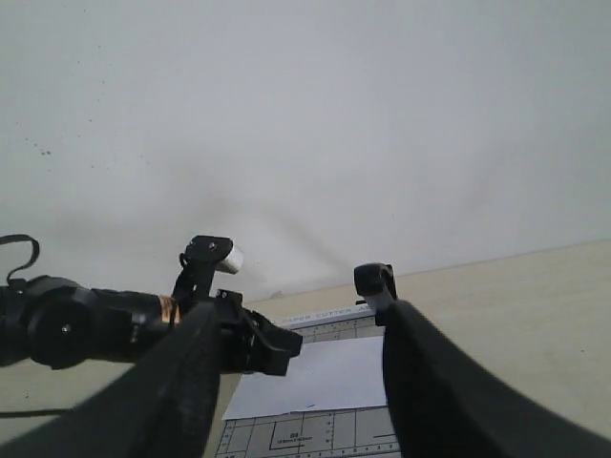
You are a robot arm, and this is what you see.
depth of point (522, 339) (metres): 0.528
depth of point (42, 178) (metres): 0.752
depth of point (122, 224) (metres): 0.765
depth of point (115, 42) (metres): 0.656
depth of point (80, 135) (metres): 0.717
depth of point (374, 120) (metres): 0.650
